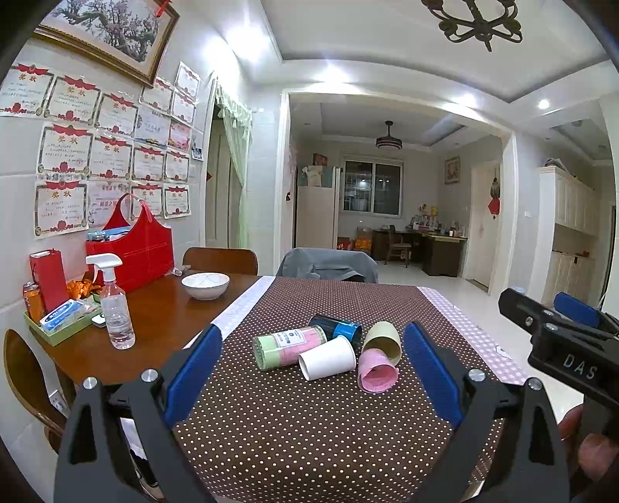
**What distance separates the spot at pixel [110, 239] from the camera?**
0.62 m

**What distance separates the spot at pixel [272, 235] from the camera?**
2.60 m

**What distance separates the spot at pixel [480, 211] from the camera?**
3.36 m

**What distance separates the spot at pixel [288, 105] from the camera?**
2.41 m

**What distance separates the spot at pixel [355, 103] from the camera?**
2.48 m

**What distance separates the spot at pixel [182, 135] from the camera?**
1.23 m

**Does the gap between the lens and the spot at pixel [308, 201] exceed 2 m? Reply YES or NO.**
YES

**How far off is the spot at pixel [110, 239] from the spot at pixel [182, 135]?**
0.93 m

